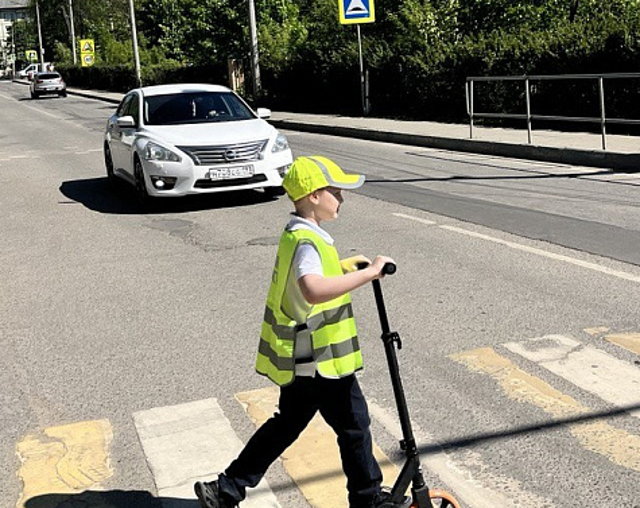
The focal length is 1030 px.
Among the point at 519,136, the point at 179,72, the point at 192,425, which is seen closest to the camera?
the point at 192,425

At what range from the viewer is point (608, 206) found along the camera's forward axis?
10.8 m

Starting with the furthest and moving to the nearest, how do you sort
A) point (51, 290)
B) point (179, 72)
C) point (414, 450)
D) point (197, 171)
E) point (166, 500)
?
point (179, 72) → point (197, 171) → point (51, 290) → point (166, 500) → point (414, 450)

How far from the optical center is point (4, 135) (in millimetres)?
29431

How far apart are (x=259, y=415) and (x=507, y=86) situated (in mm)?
17383

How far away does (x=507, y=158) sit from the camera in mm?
16992

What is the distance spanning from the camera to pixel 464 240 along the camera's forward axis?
926 cm

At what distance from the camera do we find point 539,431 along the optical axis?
4487 millimetres

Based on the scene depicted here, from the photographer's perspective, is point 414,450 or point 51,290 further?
point 51,290

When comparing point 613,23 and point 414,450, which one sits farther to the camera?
point 613,23

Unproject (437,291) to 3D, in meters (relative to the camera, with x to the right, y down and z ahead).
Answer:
(0.83, 0.27, 7.28)

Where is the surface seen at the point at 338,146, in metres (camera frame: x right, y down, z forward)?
(0.39, -2.22, 21.08)

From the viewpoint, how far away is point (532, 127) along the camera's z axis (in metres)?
20.6

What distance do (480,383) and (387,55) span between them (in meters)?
23.6

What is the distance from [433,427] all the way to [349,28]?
3214 cm

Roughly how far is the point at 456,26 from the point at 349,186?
2902 cm

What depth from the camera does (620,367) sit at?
5312 mm

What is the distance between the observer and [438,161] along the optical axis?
1698cm

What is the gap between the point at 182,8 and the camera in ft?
198

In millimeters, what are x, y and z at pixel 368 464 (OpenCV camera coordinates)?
(164, 709, 3486)

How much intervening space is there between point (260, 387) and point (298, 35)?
4415 cm

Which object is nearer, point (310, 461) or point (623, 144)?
point (310, 461)

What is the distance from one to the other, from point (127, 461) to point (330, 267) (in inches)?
65.2
